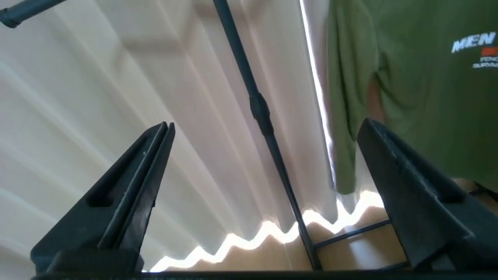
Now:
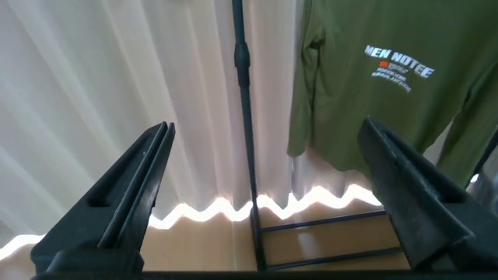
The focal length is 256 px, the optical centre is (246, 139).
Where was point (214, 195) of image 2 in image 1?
[259, 221]
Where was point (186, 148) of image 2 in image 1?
[221, 188]
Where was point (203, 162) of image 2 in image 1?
[241, 196]
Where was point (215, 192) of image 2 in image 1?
[260, 218]
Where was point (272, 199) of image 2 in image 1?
[320, 214]
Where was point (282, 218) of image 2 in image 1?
[334, 232]
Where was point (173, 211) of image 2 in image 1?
[223, 243]
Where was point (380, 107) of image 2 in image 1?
[421, 117]
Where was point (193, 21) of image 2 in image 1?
[199, 74]
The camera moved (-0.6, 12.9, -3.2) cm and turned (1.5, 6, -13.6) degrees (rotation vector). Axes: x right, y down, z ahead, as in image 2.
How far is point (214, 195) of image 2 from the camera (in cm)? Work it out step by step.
Same point in image 1: (259, 221)
Lens distortion: small
With the camera's turn undone = (259, 221) rotated by (-1.5, -6, 13.6) degrees = (212, 226)
Parallax in y = 226 − 195 = 31 px
Pixels from centre = 226 − 139 = 87 px
Depth = (focal length × move down − pixels from centre × move ahead) / parallax = (256 × 12.9 − 87 × (-3.2)) / 31 = (3302.4 − (-278.4)) / 31 = 3580.8 / 31 = 115.5 cm
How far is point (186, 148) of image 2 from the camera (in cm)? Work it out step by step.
Same point in image 1: (221, 188)
Lens distortion: small
With the camera's turn undone = (221, 188) rotated by (-1.5, -6, 13.6) degrees = (182, 185)
Parallax in y = 185 − 148 = 37 px
Pixels from centre = 185 − 139 = 46 px
Depth = (focal length × move down − pixels from centre × move ahead) / parallax = (256 × 12.9 − 46 × (-3.2)) / 37 = (3302.4 − (-147.2)) / 37 = 3449.6 / 37 = 93.2 cm
